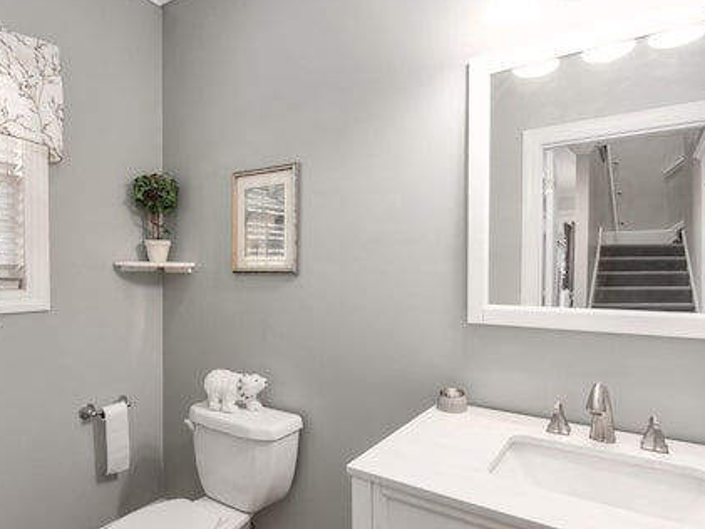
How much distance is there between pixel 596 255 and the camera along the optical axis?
1.26 m

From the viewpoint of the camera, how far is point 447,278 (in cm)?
146

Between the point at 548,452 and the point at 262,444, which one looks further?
the point at 262,444

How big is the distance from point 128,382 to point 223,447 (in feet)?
2.19

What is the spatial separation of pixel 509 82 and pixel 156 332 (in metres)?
1.80

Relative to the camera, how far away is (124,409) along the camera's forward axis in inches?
74.8

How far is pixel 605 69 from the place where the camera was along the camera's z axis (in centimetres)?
126

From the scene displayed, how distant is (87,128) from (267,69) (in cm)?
78

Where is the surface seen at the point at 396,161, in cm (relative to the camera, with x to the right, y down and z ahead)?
(14, -34, 155)

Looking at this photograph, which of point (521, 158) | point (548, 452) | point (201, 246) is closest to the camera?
point (548, 452)

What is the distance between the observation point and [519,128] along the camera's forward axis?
4.47 ft

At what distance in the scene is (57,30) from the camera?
1.79 metres

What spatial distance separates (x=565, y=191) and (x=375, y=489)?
0.91 metres

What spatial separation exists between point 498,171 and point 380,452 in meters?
0.85

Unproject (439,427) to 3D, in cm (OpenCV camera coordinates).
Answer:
(23, 43, 122)

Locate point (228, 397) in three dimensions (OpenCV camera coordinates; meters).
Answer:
(-0.47, 0.50, 1.71)

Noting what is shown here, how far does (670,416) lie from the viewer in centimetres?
117

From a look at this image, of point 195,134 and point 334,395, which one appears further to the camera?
point 195,134

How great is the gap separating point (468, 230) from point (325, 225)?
53cm

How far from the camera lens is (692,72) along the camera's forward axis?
1.16 m

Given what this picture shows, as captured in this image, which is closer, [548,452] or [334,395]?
[548,452]

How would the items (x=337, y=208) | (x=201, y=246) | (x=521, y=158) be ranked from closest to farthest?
(x=521, y=158), (x=337, y=208), (x=201, y=246)

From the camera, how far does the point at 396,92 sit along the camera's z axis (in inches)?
61.3
